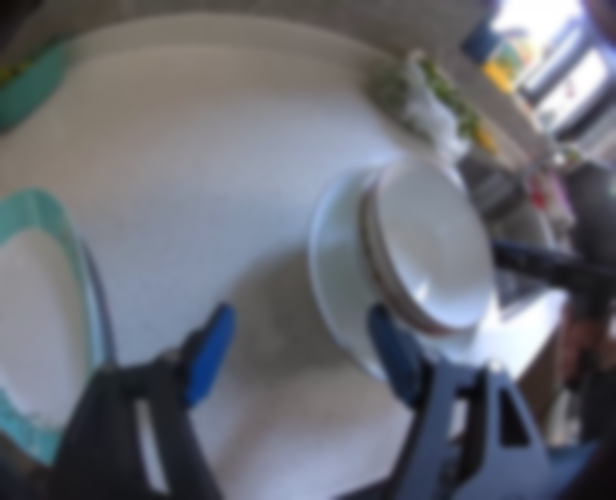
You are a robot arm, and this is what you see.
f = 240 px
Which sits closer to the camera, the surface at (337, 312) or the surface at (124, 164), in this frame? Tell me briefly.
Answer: Should be the surface at (337, 312).
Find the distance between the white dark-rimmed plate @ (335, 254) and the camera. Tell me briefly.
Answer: That's 12.6 cm.
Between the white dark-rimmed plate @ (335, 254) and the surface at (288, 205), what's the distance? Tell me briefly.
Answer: approx 9.7 cm
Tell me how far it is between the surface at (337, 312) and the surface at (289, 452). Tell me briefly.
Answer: My estimate is 13.1 cm.
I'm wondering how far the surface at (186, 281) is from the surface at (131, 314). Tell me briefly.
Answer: Just about 5.2 cm.
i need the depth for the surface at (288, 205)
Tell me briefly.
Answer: 20.8 cm or so.
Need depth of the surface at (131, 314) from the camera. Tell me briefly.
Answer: Roughly 13.6 cm from the viewpoint.
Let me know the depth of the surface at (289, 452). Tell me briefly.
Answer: Roughly 13.8 cm from the viewpoint.
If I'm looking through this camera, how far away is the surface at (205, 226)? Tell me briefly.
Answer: Estimated at 17.5 cm.
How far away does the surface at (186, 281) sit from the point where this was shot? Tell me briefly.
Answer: Roughly 15.7 cm.
